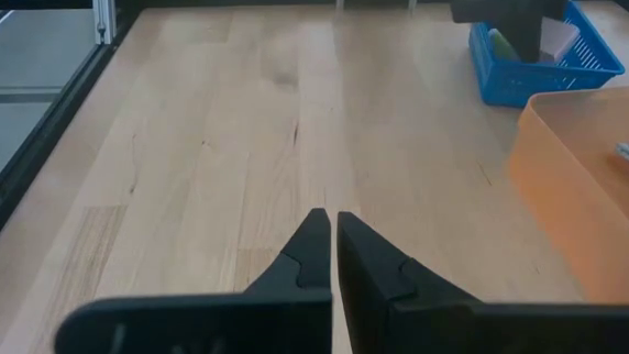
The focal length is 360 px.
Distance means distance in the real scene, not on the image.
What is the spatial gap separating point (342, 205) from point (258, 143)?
0.103 meters

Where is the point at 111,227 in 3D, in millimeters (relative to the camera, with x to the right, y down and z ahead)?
(-155, 38, 269)

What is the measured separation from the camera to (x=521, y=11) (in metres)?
0.274

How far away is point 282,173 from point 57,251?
0.177m

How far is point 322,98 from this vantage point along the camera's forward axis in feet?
1.242

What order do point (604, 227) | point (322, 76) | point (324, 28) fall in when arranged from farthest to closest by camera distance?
point (324, 28) > point (322, 76) > point (604, 227)

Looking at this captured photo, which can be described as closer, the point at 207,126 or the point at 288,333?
the point at 288,333

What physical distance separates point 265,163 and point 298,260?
24.8 centimetres

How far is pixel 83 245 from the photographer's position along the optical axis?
25.8cm

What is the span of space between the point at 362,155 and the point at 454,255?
11.5 centimetres

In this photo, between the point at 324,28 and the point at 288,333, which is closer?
the point at 288,333

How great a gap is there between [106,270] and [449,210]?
258mm

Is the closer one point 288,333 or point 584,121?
point 288,333

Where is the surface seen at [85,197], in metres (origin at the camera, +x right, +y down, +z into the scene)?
(-0.189, 0.017, 0.288)

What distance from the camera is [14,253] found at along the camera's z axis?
253mm

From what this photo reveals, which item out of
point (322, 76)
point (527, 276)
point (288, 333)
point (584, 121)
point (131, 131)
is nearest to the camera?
point (288, 333)

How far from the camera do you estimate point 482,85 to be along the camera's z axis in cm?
37.4

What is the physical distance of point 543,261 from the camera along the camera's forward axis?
0.257m

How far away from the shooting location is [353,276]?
0.269 ft

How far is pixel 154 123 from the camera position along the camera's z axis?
34.9cm

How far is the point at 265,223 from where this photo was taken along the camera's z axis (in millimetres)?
274

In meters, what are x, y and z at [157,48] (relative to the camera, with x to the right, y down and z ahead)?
(-0.198, -0.162, 0.443)

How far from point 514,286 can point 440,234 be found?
0.188ft
